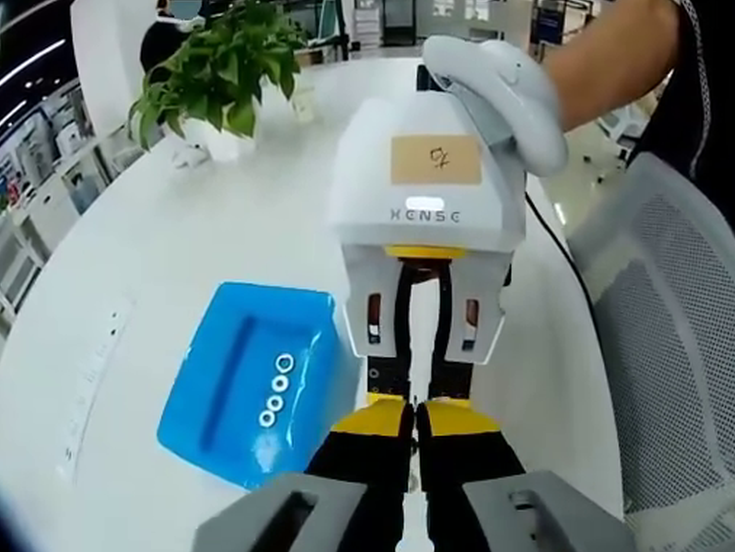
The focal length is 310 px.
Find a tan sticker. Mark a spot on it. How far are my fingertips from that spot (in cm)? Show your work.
Where the fingertips would meet: pixel (421, 406), depth ~ 11.6 cm
Tan sticker: pixel (421, 159), depth ~ 8.4 cm
Forward = object depth - fingertip depth = 8.4 - 11.6 = -3.2 cm
Right of the fingertips ~ -0.1 cm
Down from the fingertips ~ -8.8 cm
Distance = sqrt(forward**2 + right**2 + down**2) = sqrt((-3.2)**2 + (-0.1)**2 + (-8.8)**2) = 9.4 cm
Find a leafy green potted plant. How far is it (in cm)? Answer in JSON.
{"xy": [208, 86], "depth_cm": 38.9}
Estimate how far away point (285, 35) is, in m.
0.44
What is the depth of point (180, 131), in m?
0.45
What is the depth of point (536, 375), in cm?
24.6
